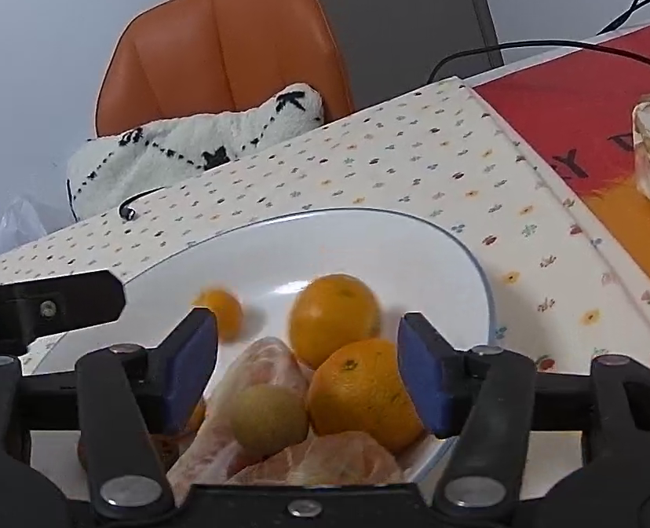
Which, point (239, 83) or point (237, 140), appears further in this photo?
point (239, 83)

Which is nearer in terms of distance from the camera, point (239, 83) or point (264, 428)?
point (264, 428)

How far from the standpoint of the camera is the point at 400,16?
159.4cm

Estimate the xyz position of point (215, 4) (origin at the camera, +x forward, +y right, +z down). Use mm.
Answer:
(899, -183, -430)

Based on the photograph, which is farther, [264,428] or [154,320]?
[154,320]

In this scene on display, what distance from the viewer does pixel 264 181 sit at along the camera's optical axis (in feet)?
1.500

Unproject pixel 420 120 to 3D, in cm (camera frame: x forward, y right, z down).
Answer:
(44.8, 7.6, -11.2)

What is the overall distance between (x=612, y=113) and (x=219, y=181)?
0.319 m

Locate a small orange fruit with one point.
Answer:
(220, 313)

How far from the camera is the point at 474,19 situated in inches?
63.69

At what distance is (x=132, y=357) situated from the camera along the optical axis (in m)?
0.096

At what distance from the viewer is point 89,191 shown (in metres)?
0.884

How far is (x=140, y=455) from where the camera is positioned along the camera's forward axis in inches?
2.64

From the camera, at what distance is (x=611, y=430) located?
7.0 centimetres

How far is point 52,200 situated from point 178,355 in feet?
6.119

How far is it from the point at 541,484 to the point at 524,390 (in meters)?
0.085

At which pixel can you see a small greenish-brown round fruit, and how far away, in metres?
(269, 415), 0.180 metres

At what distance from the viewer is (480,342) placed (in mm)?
177

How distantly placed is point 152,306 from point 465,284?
0.160 m
